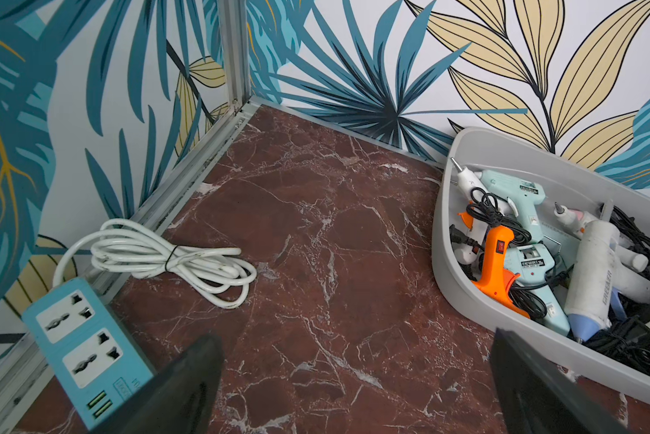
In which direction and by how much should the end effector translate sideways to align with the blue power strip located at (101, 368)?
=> 0.226 m left, more or less.
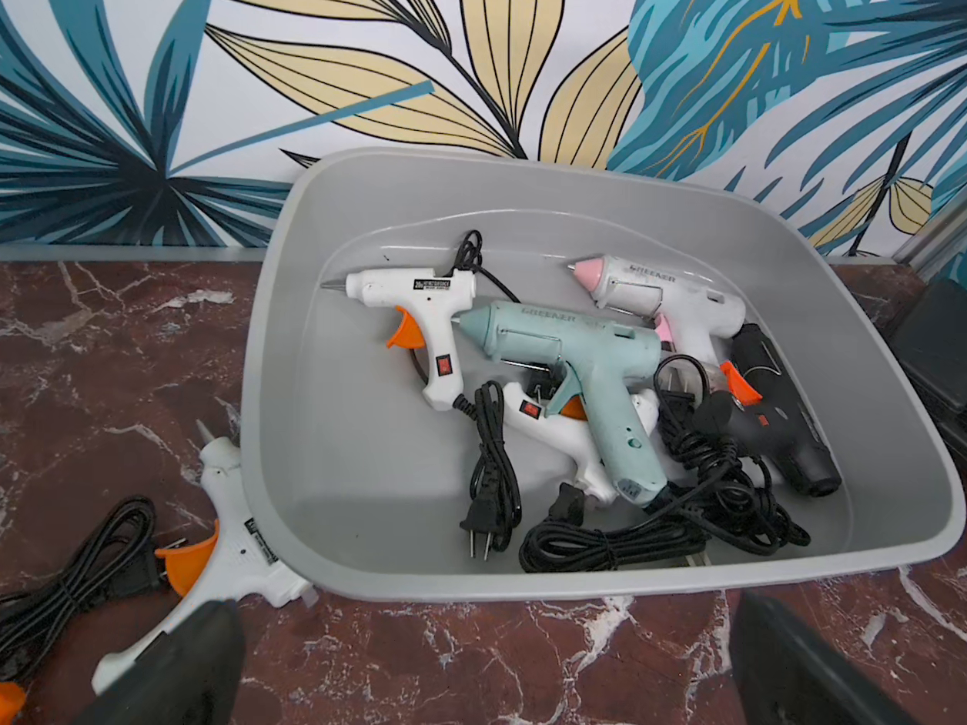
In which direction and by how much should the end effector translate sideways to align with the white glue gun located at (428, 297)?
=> 0.044 m left, more or less.
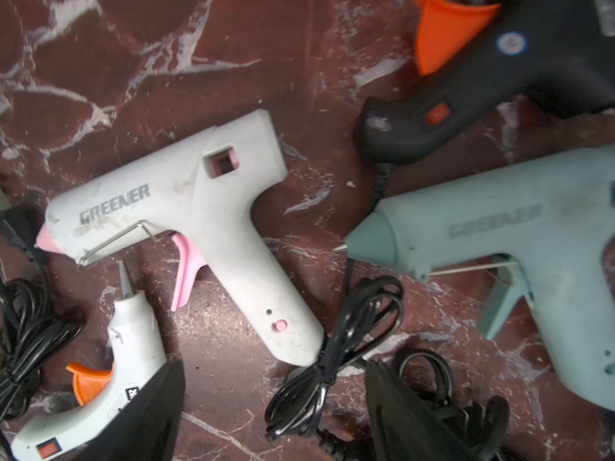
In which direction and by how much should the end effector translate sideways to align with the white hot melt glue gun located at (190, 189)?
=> 0.045 m left, more or less.
